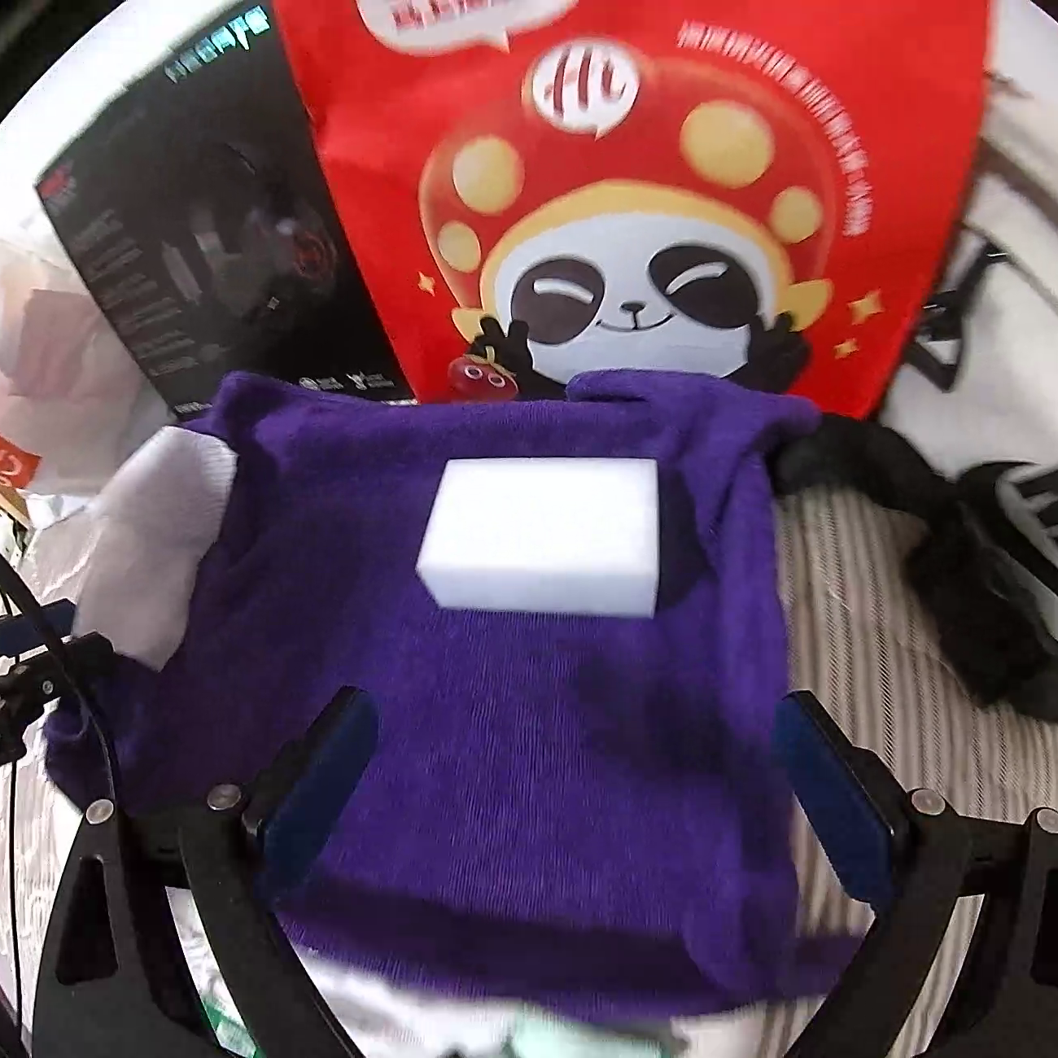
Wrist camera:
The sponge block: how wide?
57 millimeters or so.
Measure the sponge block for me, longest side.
I'd put the sponge block at 80 millimeters.
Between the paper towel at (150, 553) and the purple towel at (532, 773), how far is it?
202 millimeters or so.
